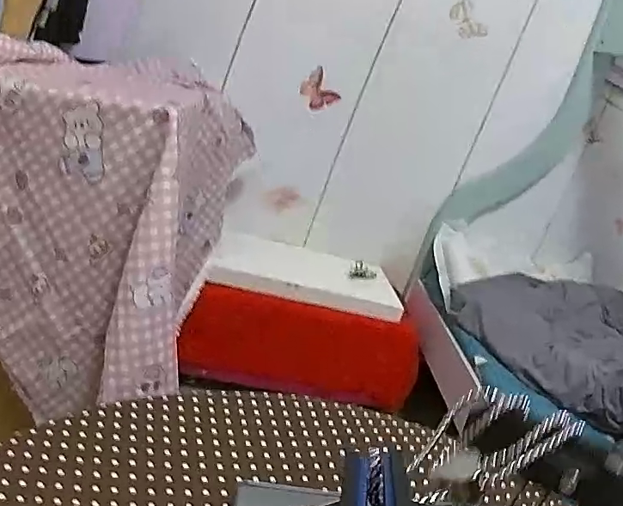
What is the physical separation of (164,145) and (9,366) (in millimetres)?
525

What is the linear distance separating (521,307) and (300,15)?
104.3 centimetres

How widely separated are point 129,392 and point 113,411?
1.809 feet

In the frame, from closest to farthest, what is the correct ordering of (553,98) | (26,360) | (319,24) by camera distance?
(26,360), (319,24), (553,98)

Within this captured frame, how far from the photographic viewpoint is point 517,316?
1.349 m

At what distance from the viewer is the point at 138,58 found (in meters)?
1.440

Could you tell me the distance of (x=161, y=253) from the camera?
85.5 cm

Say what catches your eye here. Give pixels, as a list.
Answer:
- necklace (457, 467)

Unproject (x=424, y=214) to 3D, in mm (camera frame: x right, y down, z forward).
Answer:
(361, -130, 1702)

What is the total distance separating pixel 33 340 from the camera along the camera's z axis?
90.1 centimetres

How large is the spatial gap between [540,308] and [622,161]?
0.732 m

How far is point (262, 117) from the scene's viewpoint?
5.089ft

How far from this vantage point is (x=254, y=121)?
5.095 feet

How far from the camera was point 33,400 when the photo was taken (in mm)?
926

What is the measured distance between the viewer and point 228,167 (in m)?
1.355

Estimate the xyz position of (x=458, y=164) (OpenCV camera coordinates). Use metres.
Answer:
(0.461, -0.292, 1.648)

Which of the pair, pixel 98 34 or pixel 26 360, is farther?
pixel 98 34

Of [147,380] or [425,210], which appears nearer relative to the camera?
[147,380]
